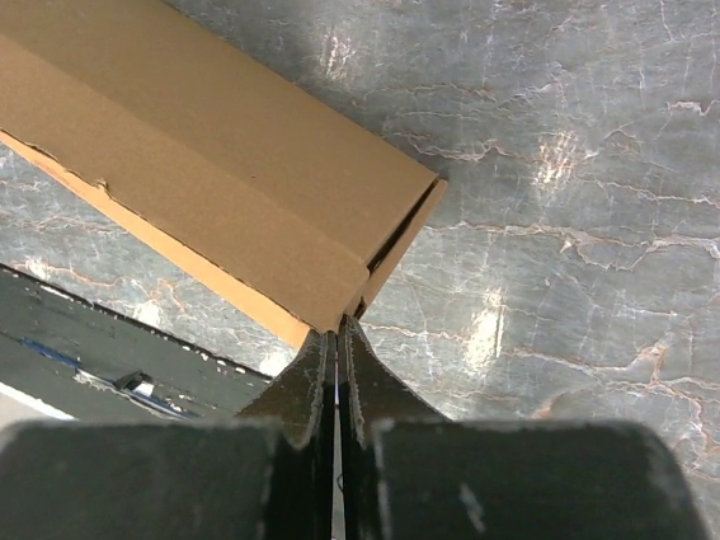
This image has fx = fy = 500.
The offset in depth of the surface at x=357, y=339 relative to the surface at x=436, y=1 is -11 centimeters.
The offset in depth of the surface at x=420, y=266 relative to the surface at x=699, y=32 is 7 centimeters.
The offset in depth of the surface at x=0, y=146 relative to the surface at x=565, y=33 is 12 centimeters.
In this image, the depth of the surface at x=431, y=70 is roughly 25 centimeters.
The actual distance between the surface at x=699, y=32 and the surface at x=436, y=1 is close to 11 centimeters.
